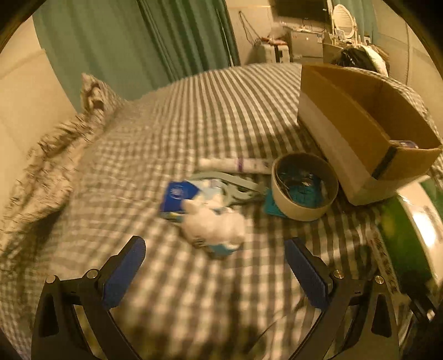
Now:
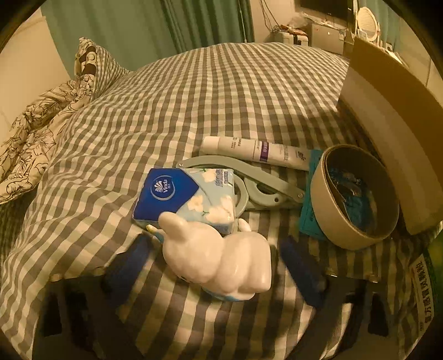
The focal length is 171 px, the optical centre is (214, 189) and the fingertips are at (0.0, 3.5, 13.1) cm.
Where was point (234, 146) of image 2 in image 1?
[221, 164]
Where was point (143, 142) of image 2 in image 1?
[156, 166]
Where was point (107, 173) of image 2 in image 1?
[132, 189]
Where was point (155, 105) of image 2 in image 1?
[160, 136]
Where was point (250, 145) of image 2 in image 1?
[231, 162]
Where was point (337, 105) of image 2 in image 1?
[297, 120]
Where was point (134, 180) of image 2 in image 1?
[154, 191]
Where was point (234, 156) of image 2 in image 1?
[221, 170]
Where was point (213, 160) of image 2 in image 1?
[207, 175]
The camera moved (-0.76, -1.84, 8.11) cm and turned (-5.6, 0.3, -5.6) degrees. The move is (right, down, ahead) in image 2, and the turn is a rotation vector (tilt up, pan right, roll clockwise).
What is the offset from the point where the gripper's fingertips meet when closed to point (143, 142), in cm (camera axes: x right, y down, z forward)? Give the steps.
In image 1: (156, 166)
Lens distortion: too large to triangulate
Depth by eye ~ 19.0 cm
Right of the camera ~ -8.8 cm
Down from the camera ~ -5.8 cm
From the fingertips = (right, down, depth) - fingertips = (-8.8, -5.8, 19.0) - (0.0, 3.5, 13.1) = (-8.8, -9.3, 5.9) cm
Is that point where the fingertips would close? no
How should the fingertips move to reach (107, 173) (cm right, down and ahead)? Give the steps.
In image 1: (132, 189)
Lens distortion: too large to triangulate
Depth by eye ~ 16.1 cm
Right of the camera ~ -11.9 cm
Down from the camera ~ -1.8 cm
From the fingertips = (right, down, depth) - fingertips = (-11.9, -1.8, 16.1) - (0.0, 3.5, 13.1) = (-11.9, -5.3, 3.0) cm
Is that point where the fingertips would close? no
